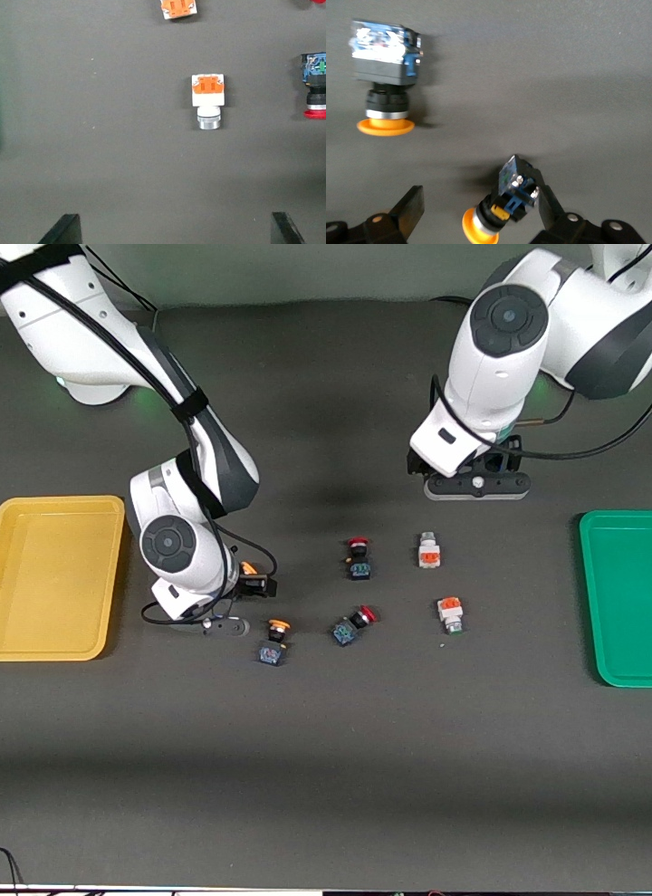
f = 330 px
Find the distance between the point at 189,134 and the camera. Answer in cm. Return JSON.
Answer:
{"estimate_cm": 41.3}
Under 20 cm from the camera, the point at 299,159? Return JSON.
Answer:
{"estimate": false}
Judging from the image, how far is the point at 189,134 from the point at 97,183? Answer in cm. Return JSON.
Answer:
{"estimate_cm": 14.0}
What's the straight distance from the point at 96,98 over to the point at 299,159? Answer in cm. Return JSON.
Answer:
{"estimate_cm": 26.9}
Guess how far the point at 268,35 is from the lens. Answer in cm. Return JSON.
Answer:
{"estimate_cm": 36.8}
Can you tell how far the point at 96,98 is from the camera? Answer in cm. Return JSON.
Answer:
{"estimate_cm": 41.6}
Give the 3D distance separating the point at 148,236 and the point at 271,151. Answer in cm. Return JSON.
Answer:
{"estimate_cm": 20.5}
